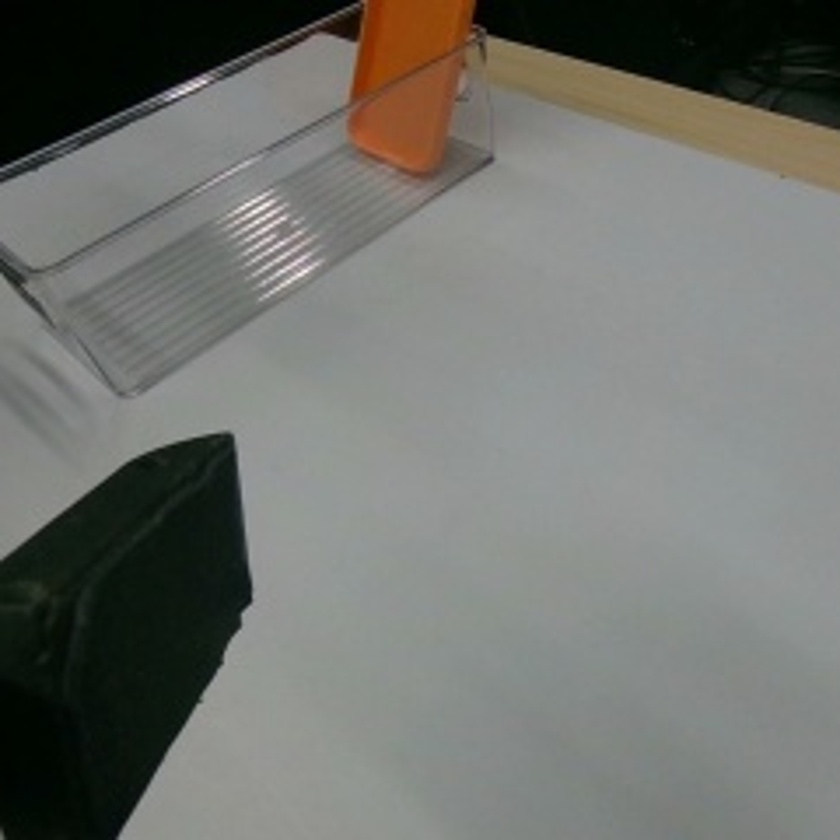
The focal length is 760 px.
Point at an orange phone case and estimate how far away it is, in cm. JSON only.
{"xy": [404, 120], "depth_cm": 39.7}
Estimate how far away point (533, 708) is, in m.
0.234
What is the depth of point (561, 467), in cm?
29.4
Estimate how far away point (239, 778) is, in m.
0.227
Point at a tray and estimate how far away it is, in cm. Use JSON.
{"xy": [166, 218], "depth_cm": 31.3}
